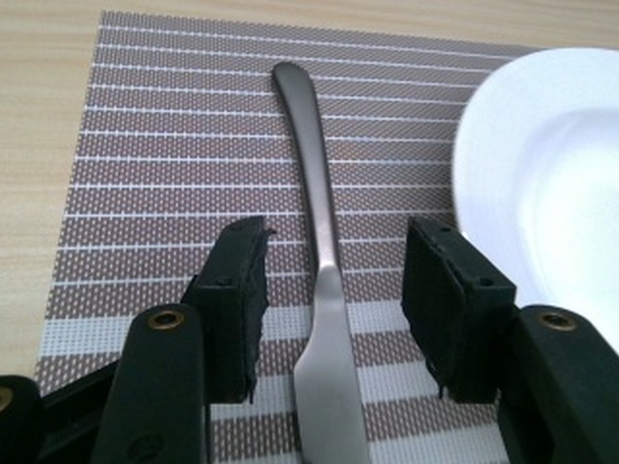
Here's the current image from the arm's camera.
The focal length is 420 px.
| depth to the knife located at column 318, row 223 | 16.1 centimeters |
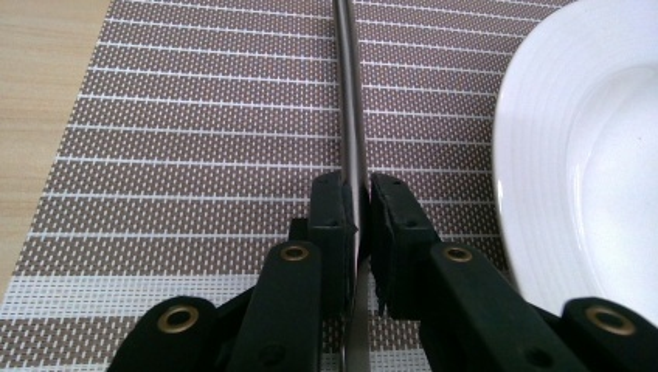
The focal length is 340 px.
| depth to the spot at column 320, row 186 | 9.2 centimeters |
